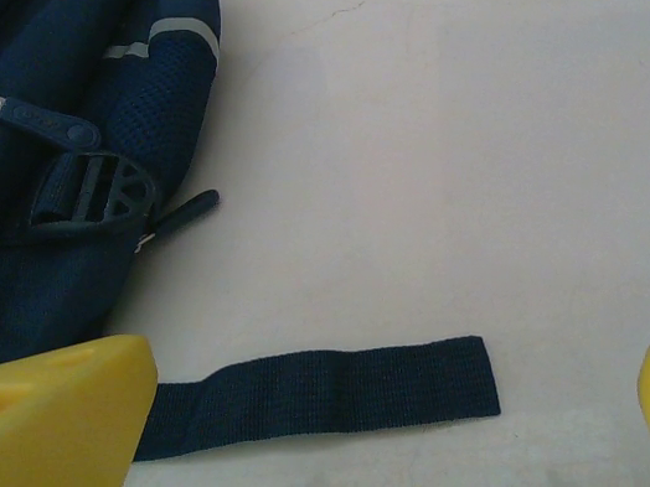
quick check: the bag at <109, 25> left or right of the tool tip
Left.
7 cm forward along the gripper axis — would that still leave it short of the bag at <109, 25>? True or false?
True.
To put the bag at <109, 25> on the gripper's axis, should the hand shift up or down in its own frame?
Up.
